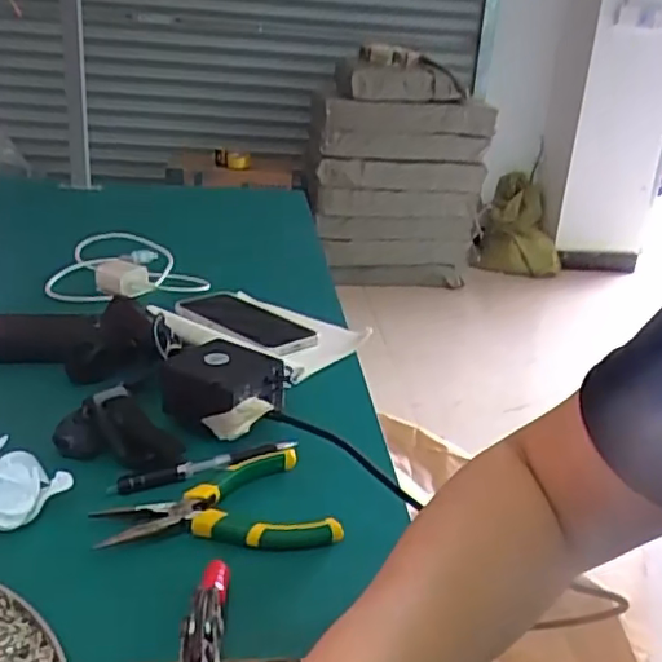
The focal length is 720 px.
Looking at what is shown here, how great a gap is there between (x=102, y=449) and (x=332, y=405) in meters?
0.250

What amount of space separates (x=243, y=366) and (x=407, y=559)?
0.976ft

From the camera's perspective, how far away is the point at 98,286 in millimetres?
863

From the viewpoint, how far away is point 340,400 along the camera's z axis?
723mm

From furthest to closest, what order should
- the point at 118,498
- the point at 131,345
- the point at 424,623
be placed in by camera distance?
the point at 131,345
the point at 118,498
the point at 424,623

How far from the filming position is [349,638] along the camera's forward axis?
0.264m

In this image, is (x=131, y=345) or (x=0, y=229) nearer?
(x=131, y=345)

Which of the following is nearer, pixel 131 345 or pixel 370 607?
pixel 370 607

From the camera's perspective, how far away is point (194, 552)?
1.504 ft

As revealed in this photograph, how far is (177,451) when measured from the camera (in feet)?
1.775

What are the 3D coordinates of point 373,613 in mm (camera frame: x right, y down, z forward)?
(16, 109, 280)

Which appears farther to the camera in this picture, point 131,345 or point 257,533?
point 131,345

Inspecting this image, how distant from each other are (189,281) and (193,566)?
1.686 ft

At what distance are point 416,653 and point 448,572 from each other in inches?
1.73

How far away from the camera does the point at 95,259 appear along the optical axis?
96.1cm

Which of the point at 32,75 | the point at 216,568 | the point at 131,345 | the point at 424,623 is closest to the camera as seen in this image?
the point at 424,623

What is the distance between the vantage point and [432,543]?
318 millimetres

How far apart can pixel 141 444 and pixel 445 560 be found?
294mm

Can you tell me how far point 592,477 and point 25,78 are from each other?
2.379ft

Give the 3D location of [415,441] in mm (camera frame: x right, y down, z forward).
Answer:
(189, 247, 1616)

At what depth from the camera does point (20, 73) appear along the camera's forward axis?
775 millimetres

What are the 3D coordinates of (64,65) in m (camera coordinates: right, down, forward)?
(-0.283, -0.282, 0.767)

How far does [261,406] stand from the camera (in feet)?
1.859
